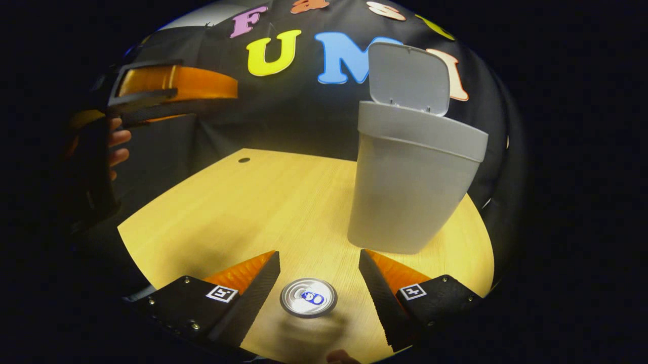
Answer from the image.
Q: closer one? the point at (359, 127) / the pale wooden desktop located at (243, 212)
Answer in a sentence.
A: The point at (359, 127) is closest.
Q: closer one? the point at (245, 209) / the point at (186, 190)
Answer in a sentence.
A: The point at (245, 209) is closest.
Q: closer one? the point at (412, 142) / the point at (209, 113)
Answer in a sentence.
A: The point at (412, 142) is closest.
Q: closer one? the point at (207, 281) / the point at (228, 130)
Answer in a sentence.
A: The point at (207, 281) is closest.
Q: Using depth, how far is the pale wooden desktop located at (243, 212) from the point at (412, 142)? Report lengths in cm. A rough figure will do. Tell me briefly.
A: Roughly 40 cm in a straight line.
